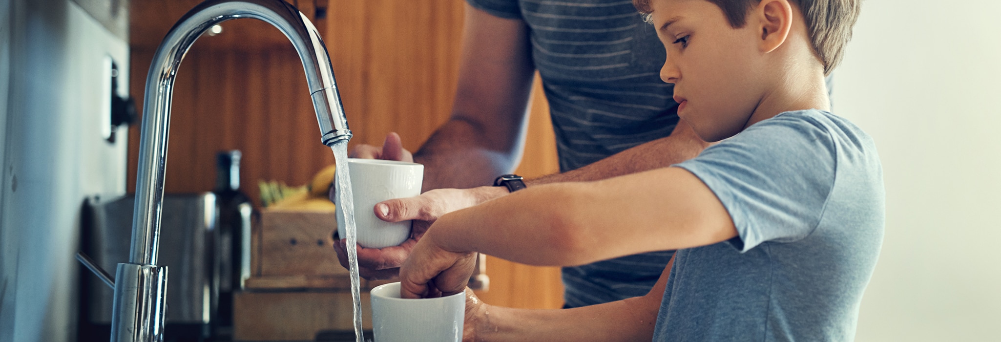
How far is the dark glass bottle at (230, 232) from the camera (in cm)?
130.8
